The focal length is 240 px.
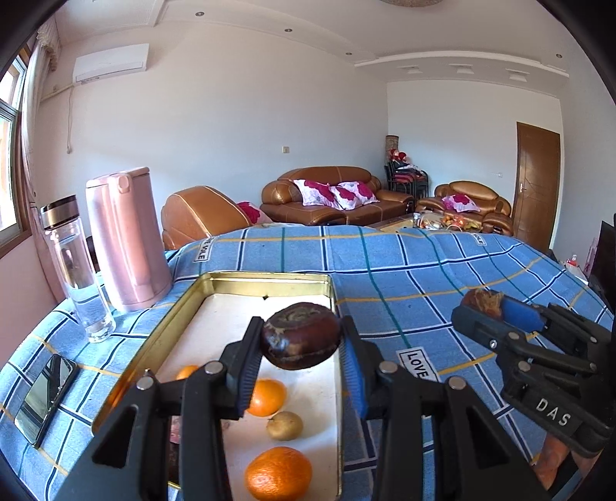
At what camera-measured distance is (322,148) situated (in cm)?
308.1

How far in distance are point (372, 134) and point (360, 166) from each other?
75.9 cm

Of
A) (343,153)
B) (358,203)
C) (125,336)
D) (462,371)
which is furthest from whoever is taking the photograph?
(343,153)

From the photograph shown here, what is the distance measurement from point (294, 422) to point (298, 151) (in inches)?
124.09

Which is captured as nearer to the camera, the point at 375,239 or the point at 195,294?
the point at 195,294

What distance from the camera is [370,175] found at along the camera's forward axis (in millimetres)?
3490

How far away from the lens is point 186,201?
1251 mm

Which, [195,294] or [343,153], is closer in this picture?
[195,294]

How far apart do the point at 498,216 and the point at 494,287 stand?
3264 mm

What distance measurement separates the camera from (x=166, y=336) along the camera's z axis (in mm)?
238

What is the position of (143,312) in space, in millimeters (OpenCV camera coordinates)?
(-260, 80, 317)

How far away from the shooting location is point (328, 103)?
9.494ft

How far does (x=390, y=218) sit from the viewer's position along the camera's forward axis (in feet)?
9.38

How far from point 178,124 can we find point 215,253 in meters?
2.25

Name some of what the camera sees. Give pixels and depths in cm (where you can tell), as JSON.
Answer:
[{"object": "gold tin tray", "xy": [265, 279], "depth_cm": 33.9}, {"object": "clear bottle", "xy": [77, 270]}, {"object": "dark brown fruit", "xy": [301, 335], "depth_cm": 9.6}, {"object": "small yellowish fruit", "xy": [285, 426], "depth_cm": 15.0}, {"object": "pink kettle", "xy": [127, 239], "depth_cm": 24.8}]

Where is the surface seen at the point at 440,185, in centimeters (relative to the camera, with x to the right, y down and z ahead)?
(236.0, -133.0, 333.5)

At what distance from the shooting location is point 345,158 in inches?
134.79

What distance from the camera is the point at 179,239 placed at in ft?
4.98
